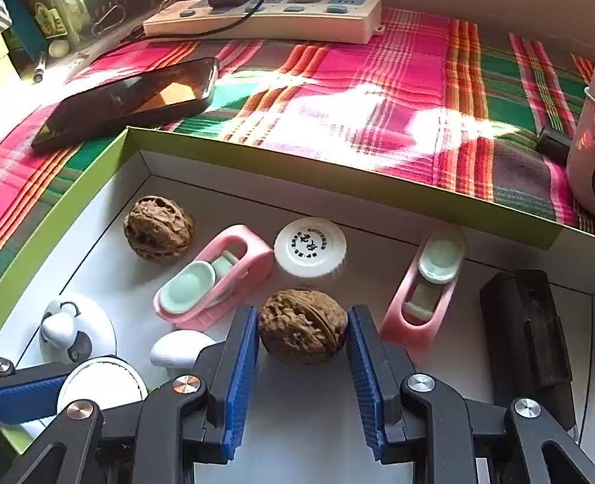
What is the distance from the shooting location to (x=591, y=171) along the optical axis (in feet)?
0.41

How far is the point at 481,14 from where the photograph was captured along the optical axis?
12.29 inches

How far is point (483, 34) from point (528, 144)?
0.607 ft

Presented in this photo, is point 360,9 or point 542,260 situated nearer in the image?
point 542,260

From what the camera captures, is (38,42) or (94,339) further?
(38,42)

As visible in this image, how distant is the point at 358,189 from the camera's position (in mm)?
135

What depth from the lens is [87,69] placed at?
0.33 metres

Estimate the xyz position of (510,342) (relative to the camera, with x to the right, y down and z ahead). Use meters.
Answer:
(0.070, 0.034, 0.102)

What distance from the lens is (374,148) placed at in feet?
0.61

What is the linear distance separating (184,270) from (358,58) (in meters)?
0.22

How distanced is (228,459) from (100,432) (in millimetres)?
29

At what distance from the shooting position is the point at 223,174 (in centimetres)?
16.5

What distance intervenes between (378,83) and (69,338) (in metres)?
0.23

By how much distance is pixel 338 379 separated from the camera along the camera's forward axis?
0.12 meters

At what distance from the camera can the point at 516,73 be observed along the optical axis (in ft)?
0.77

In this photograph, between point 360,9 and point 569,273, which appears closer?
point 569,273

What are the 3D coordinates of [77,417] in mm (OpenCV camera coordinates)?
(-49, 40, 63)

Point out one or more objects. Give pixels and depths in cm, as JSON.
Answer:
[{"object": "plaid-covered desk", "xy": [418, 79], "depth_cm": 23.3}, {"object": "walnut", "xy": [303, 325], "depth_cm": 10.7}, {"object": "green-rimmed tray", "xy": [359, 177], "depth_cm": 13.1}]
